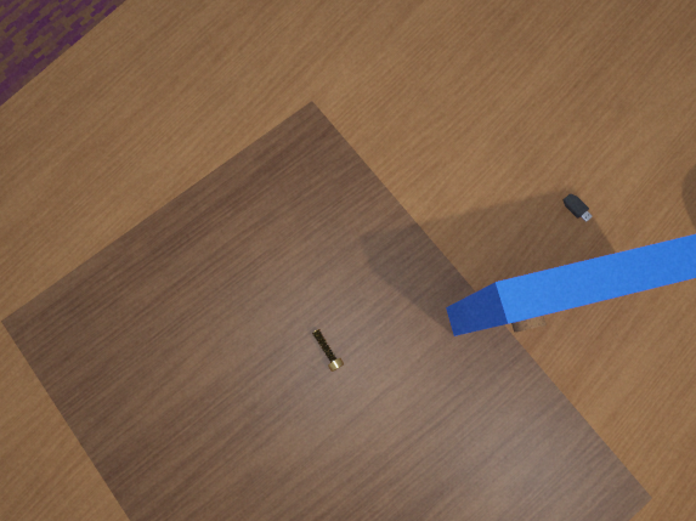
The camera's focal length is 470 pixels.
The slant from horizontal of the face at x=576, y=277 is 0°.
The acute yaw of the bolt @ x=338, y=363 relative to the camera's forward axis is 37°.
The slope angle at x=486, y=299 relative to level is 90°.
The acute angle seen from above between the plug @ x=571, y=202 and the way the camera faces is 46°.
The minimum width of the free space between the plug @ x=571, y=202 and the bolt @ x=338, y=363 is 24 centimetres.
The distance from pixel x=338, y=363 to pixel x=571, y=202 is 25 centimetres.
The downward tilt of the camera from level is 78°.
